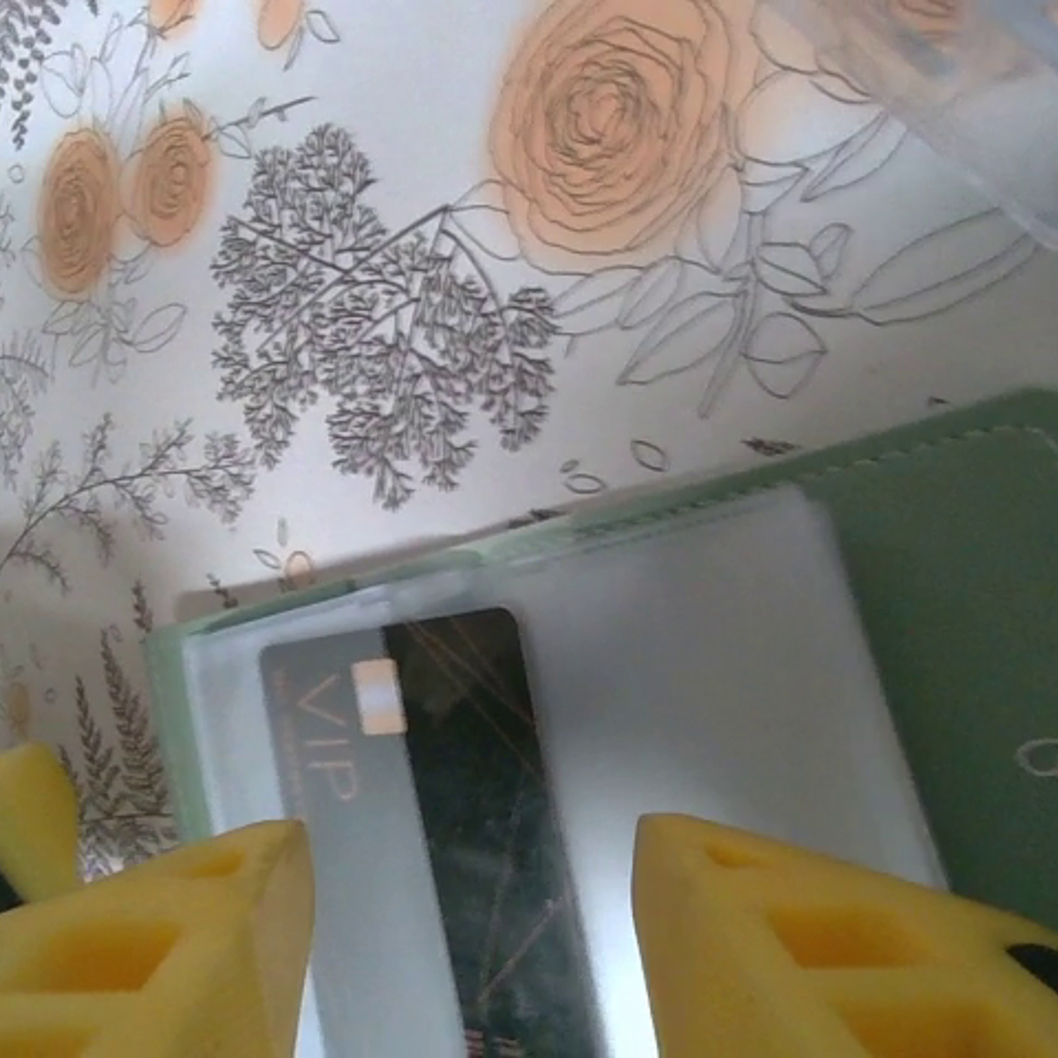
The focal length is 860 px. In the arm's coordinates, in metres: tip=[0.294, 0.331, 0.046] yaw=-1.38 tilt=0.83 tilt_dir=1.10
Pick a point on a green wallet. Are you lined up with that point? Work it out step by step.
Green wallet: at (992, 563)
Spot straight below the gripper: (583, 808)
Error right in the picture ≈ 0.046 m
Error up in the picture ≈ 0.031 m
Picture right, in the arm's axes = (cos(yaw), sin(yaw)) = (cos(-1.38), sin(-1.38)) = (0.190, -0.982)
Picture up, in the arm's axes = (-sin(yaw), cos(yaw)) = (0.982, 0.190)
Move = error right × picture right + error up × picture up = 0.046 × (0.190, -0.982) + 0.031 × (0.982, 0.190) = (0.039, -0.039) m
Goal = tip + move = (0.294, 0.331) + (0.039, -0.039) = (0.333, 0.292) m
Distance to move = √(0.039² + (-0.039)²) = 0.055 m
Lined up (within 0.02 m)? 0.055 ≥ 0.02, so no
